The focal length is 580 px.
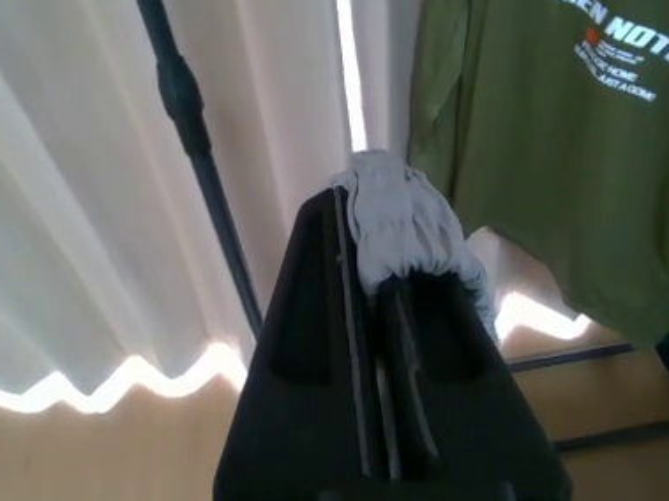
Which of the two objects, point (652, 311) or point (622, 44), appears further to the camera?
point (652, 311)

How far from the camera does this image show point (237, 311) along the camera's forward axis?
1033 mm

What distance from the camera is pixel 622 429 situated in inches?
41.63

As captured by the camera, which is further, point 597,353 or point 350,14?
point 597,353

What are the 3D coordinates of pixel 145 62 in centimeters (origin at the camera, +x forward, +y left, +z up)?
(63.1, 21.6, 21.2)

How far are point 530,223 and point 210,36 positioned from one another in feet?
1.558

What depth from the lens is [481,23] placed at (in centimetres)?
60.6

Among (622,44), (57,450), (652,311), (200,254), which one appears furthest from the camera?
(57,450)

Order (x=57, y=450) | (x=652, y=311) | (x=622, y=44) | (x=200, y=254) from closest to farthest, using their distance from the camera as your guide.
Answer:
1. (x=622, y=44)
2. (x=652, y=311)
3. (x=200, y=254)
4. (x=57, y=450)

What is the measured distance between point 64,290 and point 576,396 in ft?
3.141

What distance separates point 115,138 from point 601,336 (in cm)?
96.5

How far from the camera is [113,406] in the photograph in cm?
116.4

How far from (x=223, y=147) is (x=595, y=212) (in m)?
0.472

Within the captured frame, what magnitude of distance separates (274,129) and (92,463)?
0.761 metres

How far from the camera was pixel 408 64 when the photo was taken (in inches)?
27.89

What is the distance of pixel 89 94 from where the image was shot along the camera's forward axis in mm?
691

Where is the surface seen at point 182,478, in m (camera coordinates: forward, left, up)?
(1.070, 0.288, -0.427)

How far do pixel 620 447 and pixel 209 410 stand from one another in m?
0.764

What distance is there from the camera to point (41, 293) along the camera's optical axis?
0.971 meters

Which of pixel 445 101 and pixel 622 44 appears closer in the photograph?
pixel 622 44

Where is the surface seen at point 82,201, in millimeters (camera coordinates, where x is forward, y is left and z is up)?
(795, 361, 69)

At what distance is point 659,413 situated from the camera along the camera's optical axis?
3.505 feet

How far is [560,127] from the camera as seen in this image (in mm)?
630
